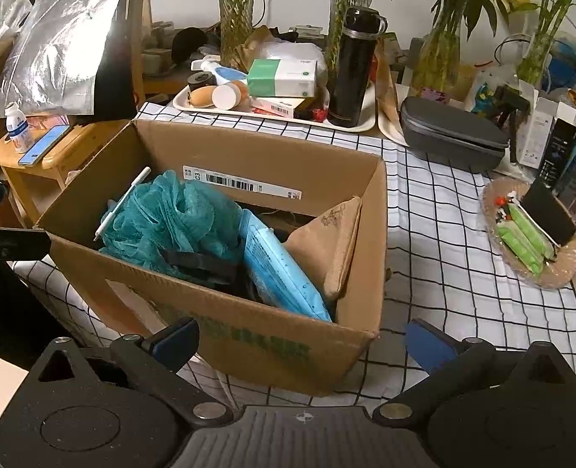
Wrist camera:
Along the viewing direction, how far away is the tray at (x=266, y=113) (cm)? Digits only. 61.0
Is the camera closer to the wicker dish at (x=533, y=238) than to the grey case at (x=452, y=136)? Yes.
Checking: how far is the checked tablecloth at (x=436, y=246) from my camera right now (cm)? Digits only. 41.3
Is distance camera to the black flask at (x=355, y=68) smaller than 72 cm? Yes.
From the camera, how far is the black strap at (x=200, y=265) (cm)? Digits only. 21.8
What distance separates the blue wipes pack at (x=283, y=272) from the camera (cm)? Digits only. 24.6
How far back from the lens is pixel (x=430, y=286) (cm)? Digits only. 37.0
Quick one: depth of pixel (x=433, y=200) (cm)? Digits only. 47.4
